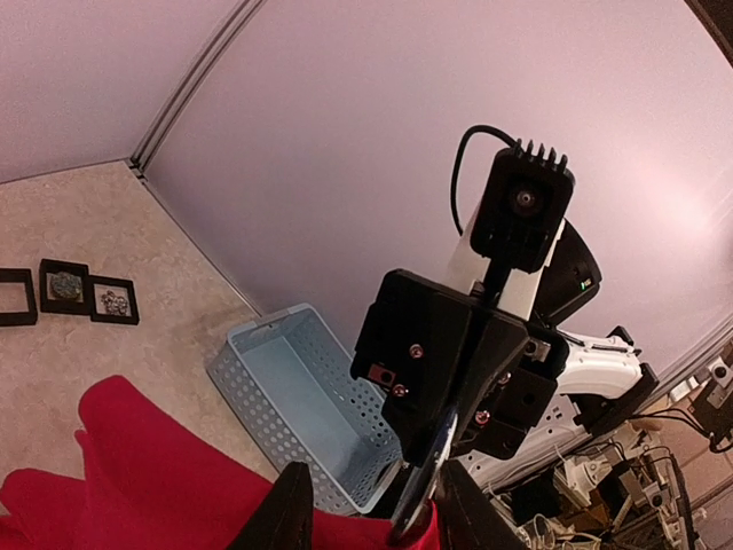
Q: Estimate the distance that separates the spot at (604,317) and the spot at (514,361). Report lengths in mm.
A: 561 millimeters
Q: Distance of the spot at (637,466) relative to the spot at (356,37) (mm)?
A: 986 millimeters
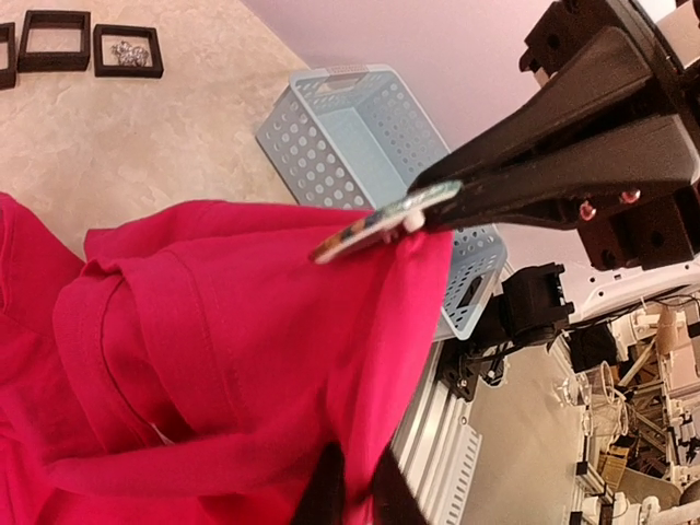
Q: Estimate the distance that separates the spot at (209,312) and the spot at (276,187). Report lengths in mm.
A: 278 millimeters
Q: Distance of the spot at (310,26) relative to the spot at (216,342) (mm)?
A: 543 millimeters
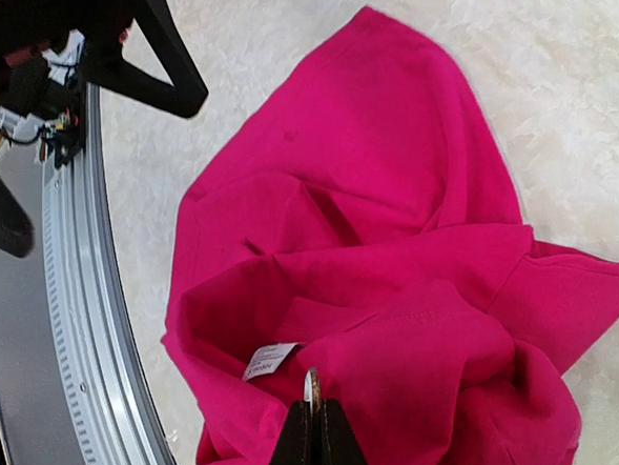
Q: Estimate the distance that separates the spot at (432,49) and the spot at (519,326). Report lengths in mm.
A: 198 millimeters
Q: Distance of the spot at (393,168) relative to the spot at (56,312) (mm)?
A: 404 millimeters
